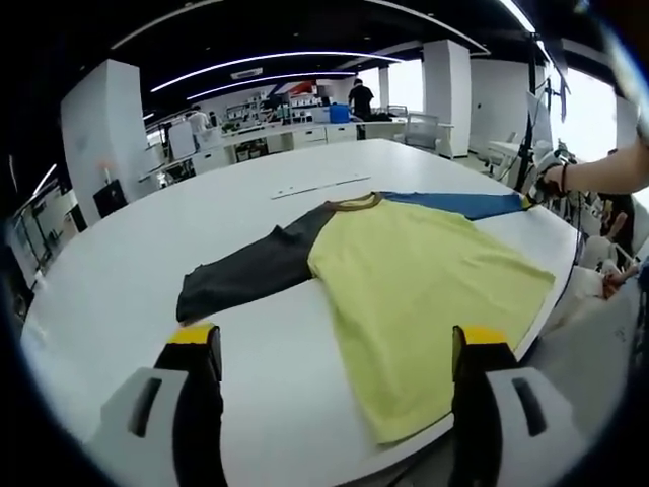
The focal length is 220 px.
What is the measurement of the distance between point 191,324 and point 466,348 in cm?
30.8

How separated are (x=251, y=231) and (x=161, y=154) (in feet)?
7.93

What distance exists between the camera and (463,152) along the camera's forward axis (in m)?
3.96

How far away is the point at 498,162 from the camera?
2208 mm

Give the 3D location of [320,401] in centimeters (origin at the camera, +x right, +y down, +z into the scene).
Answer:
(-1.2, 15.2, 15.8)

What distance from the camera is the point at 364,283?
0.28 meters

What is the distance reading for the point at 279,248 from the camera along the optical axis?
0.35 metres

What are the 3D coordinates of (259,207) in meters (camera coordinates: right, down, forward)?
(-0.185, -0.076, 0.503)

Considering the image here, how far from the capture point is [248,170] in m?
0.82

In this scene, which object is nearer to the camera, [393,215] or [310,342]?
[310,342]

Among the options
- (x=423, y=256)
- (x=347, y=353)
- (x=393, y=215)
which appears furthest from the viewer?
(x=393, y=215)

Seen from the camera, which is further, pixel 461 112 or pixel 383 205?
pixel 461 112

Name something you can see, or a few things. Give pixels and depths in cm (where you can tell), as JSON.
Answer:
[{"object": "blue sleeve", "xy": [461, 203], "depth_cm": 44.7}, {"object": "dark grey sleeve", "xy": [248, 274], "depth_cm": 30.0}, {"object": "white table", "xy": [122, 254]}]

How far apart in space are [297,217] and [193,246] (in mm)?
239

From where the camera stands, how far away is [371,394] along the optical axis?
0.518 ft

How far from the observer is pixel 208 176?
0.86 m

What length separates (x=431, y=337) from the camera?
20.0cm

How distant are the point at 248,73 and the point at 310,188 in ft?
21.66
